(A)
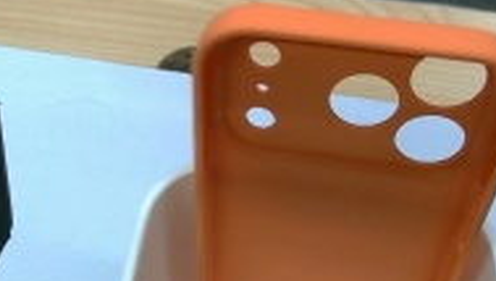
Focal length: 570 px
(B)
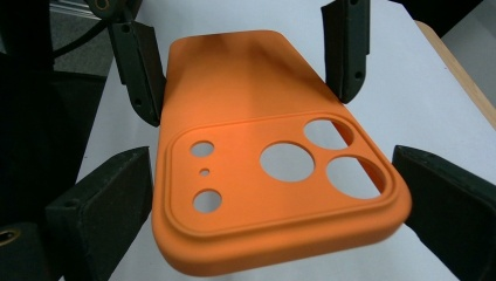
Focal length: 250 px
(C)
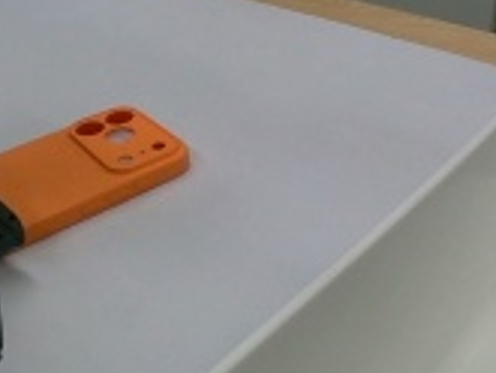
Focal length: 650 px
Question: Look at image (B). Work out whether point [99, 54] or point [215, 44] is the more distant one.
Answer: Point [99, 54].

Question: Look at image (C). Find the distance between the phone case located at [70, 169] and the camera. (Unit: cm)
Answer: Approx. 33.9 cm.

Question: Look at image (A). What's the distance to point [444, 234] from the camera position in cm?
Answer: Approx. 15.4 cm.

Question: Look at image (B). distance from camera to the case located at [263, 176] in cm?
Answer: Approx. 6.8 cm.

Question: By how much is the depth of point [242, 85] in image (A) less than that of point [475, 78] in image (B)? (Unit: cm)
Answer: 110.9 cm.

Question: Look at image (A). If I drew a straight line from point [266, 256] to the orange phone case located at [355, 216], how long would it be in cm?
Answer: Approx. 3.2 cm.

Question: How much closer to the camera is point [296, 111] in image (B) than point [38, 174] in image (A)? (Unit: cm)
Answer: 17.8 cm.

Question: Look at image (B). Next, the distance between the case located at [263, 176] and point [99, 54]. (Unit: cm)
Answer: Approx. 119.5 cm.

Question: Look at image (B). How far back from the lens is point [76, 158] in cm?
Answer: Approx. 25.5 cm.

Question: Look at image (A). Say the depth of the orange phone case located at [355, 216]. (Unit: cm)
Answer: Approx. 15.7 cm.

